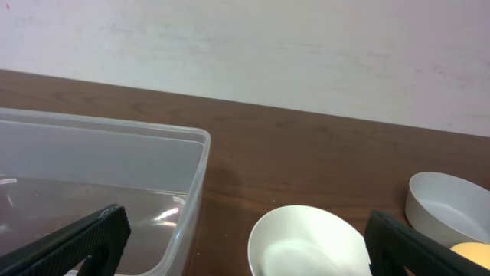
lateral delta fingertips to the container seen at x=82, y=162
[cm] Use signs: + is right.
-21
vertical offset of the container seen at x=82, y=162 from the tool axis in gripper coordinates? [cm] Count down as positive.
+9
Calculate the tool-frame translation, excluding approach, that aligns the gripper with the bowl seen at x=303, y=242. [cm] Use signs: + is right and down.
+7, +15
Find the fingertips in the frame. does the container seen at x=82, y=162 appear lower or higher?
higher
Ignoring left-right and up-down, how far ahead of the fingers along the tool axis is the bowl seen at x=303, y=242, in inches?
5
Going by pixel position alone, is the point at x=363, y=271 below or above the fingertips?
below
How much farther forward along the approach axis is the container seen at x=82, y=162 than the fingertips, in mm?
201
